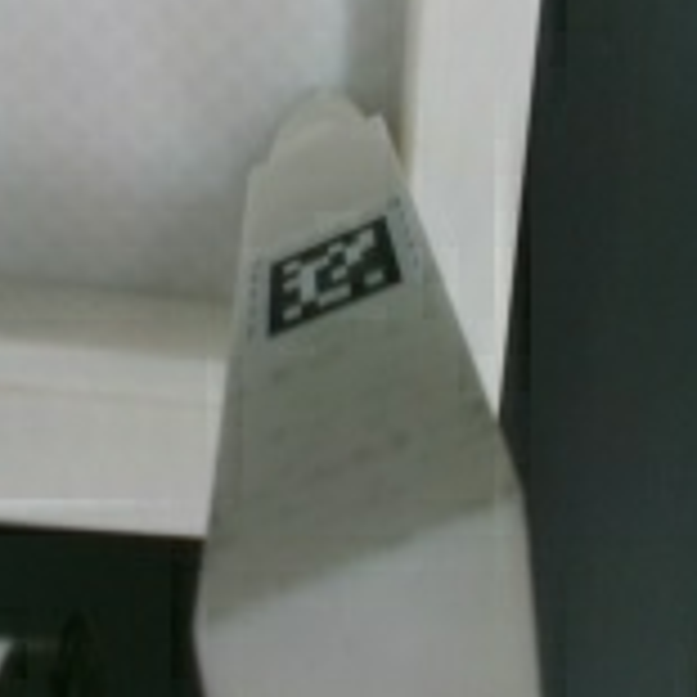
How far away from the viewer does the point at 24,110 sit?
0.18 meters

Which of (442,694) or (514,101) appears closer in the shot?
(442,694)

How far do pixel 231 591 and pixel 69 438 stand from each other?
0.12 meters

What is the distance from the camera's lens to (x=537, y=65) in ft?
0.64

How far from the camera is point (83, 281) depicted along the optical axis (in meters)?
0.20

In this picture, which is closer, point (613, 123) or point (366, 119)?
point (366, 119)

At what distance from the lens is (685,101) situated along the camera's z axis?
0.20m

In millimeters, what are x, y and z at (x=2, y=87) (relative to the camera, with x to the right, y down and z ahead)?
(-89, -38, 183)

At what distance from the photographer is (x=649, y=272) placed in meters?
0.21

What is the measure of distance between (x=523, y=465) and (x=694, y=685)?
79 mm

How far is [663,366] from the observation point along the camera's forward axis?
0.22 meters

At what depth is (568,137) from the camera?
0.20 meters

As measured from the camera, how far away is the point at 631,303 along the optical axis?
0.21 metres

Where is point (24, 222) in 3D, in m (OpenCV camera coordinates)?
(-0.086, -0.019, 0.190)

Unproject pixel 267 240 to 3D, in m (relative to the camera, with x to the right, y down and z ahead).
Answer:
(-0.015, -0.012, 0.135)

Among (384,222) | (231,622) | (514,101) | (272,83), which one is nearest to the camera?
(231,622)

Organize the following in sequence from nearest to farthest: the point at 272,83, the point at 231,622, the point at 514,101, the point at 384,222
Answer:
the point at 231,622 → the point at 384,222 → the point at 514,101 → the point at 272,83

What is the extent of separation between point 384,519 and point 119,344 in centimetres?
12.2

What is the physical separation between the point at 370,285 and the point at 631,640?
6.50 inches

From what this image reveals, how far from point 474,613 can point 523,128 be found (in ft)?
0.37

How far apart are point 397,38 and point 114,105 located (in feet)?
0.25

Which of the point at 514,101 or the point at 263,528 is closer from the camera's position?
the point at 263,528

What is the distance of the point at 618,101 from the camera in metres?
0.20
